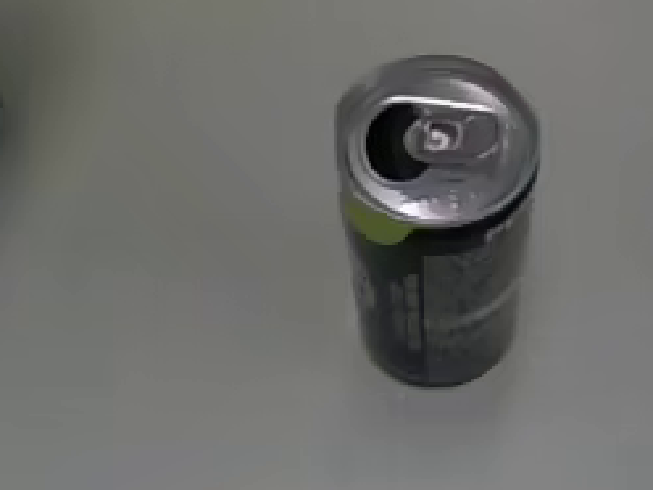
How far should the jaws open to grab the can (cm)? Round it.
~5cm
